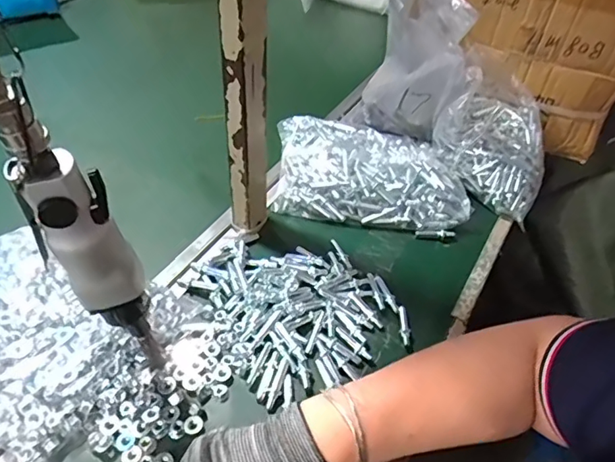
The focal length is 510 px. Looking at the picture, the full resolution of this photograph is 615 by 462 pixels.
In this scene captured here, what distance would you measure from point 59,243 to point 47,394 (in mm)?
175

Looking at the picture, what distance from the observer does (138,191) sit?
72.6 centimetres

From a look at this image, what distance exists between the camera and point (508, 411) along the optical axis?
14.41 inches

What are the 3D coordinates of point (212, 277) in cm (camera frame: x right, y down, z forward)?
(-10.6, 5.2, 58.3)

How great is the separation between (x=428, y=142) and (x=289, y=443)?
0.521 metres

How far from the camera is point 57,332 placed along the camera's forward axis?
0.494 m

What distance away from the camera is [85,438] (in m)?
0.459

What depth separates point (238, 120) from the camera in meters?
0.518

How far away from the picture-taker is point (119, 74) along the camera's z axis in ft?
2.877

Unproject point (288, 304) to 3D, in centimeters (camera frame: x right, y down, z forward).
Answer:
(-2.0, 7.9, 55.4)

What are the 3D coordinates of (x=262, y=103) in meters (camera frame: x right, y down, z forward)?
(-0.045, -0.128, 0.523)

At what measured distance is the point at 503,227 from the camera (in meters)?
0.677

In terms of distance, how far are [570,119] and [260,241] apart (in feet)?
1.641

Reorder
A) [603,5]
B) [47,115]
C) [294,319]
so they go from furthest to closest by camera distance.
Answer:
[47,115] → [603,5] → [294,319]

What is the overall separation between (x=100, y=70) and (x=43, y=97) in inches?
4.22

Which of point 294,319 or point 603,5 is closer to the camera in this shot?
point 294,319

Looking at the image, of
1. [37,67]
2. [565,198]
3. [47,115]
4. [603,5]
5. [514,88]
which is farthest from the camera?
[565,198]

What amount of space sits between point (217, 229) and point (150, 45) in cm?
48.0

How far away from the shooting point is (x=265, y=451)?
341 millimetres

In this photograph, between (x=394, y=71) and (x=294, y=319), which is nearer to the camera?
(x=294, y=319)

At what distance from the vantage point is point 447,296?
1.968 ft

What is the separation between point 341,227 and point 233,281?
0.529ft

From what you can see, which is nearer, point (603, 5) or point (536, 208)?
point (603, 5)
